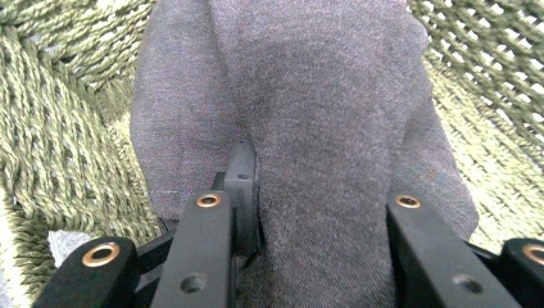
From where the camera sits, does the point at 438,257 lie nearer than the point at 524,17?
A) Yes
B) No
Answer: A
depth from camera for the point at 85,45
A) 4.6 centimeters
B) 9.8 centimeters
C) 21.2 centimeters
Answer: C
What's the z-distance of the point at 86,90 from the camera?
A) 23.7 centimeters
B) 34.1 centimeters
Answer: A
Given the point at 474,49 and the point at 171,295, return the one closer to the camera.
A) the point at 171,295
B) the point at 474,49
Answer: A
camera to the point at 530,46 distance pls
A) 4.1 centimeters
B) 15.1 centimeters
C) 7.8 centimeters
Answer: B
